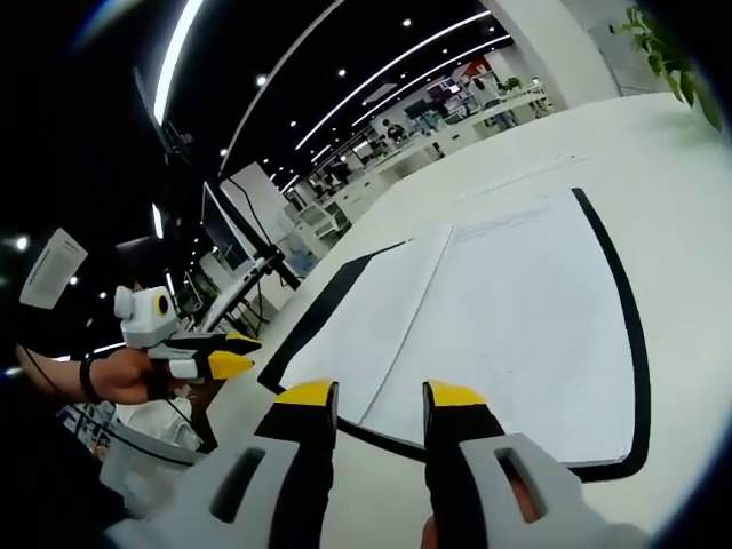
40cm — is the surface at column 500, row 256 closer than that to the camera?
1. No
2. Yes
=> 2. Yes
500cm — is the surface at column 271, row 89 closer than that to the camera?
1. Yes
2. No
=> 1. Yes
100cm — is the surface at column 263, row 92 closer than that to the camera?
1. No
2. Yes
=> 1. No
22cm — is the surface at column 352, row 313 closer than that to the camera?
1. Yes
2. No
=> 2. No
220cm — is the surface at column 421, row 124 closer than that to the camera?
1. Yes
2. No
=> 2. No
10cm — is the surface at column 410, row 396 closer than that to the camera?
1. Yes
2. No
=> 2. No
